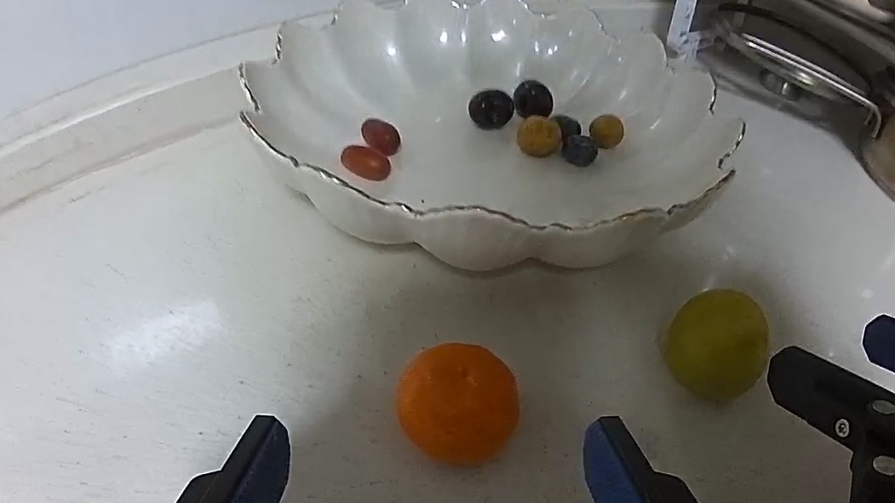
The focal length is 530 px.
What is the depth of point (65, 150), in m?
0.300
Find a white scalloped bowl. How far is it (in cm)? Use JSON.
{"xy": [356, 214], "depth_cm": 21.5}
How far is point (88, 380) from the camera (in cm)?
20.9
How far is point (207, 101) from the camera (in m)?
0.339
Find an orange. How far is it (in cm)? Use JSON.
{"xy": [457, 402], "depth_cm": 17.6}
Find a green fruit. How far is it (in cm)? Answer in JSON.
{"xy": [716, 343], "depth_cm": 19.3}
